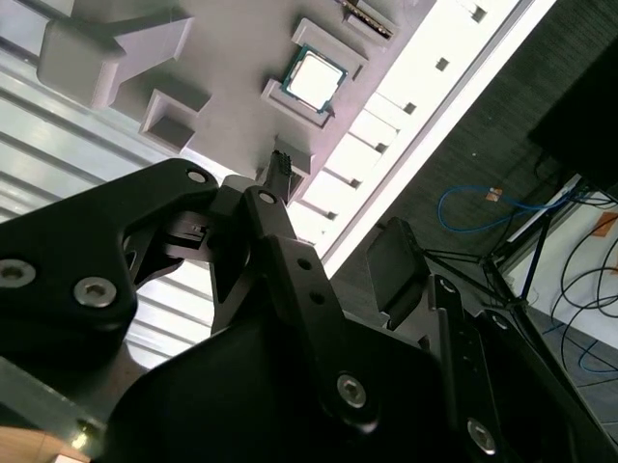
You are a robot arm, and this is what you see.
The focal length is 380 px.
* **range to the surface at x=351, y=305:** 63.8in
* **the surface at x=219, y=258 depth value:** 4.7in
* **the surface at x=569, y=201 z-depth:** 41.0in
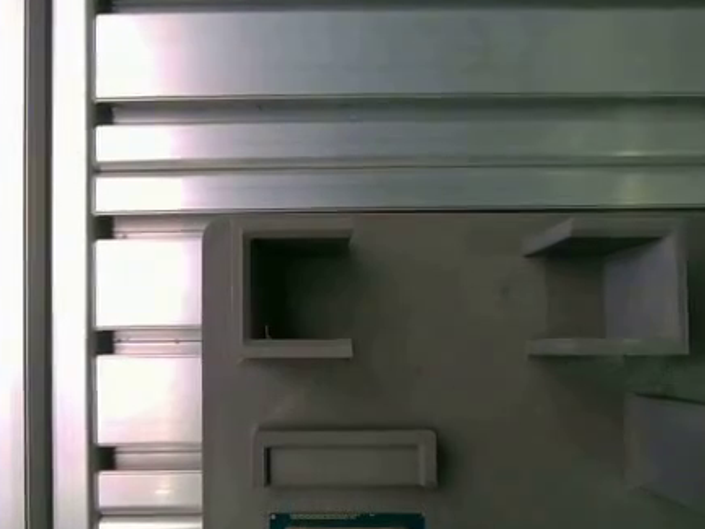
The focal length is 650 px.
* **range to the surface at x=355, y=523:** 6.0in
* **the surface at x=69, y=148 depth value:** 8.8in
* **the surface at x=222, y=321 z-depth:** 8.4in
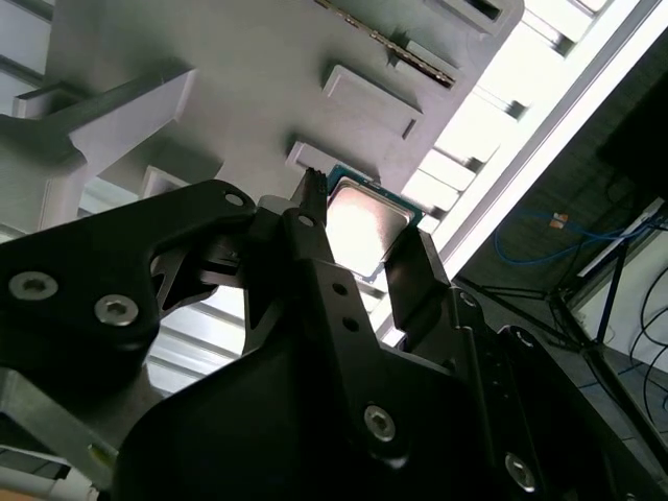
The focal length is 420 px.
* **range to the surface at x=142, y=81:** 7.5in
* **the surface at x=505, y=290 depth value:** 52.7in
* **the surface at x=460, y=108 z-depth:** 9.7in
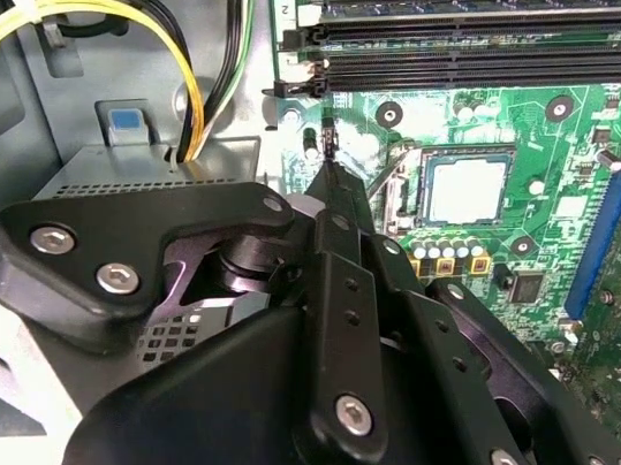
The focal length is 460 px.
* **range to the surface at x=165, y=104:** 8.2in
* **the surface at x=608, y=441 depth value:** 3.6in
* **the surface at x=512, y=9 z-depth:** 6.0in
